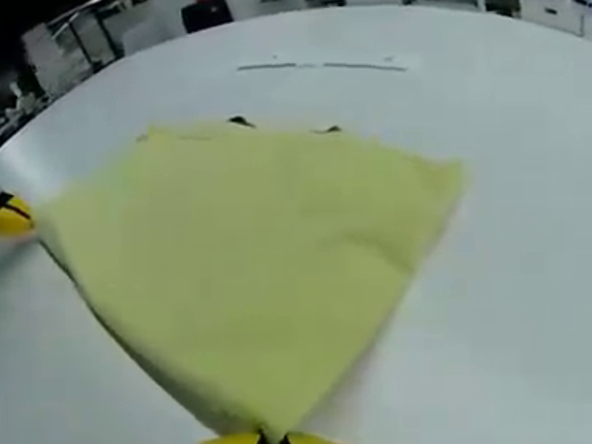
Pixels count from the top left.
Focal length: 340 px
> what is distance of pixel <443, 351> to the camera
0.129 m
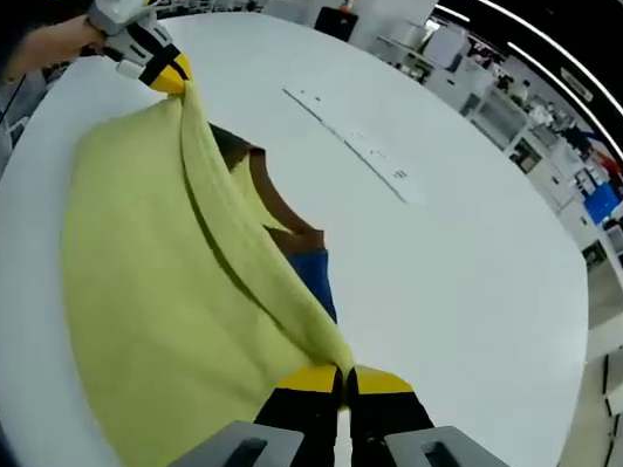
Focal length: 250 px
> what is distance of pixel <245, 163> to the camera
0.235 m
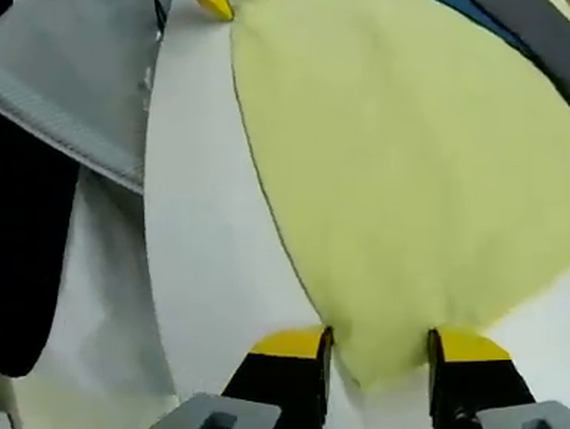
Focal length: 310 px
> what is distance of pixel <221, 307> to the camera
0.141 m
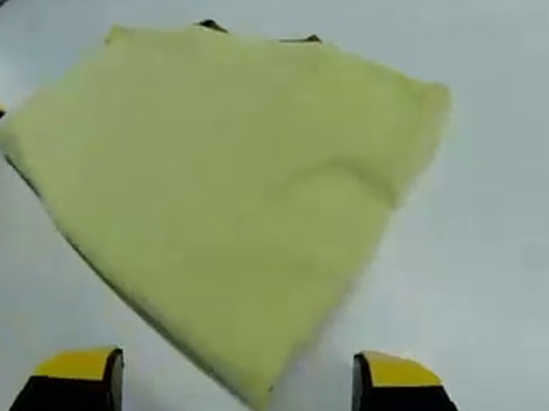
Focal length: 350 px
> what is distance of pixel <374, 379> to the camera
0.085 m
